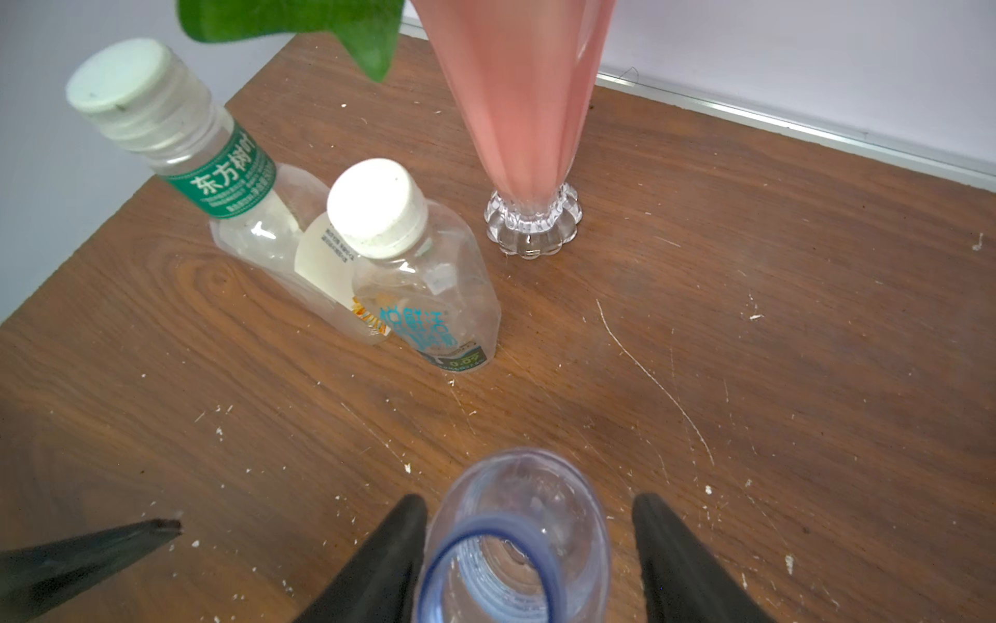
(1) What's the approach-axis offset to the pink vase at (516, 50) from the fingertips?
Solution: 12.8 centimeters
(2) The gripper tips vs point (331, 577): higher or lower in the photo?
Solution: higher
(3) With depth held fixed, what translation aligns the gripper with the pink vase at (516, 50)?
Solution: 0.1 centimeters left, 11.7 centimeters up
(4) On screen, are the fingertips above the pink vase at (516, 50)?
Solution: no
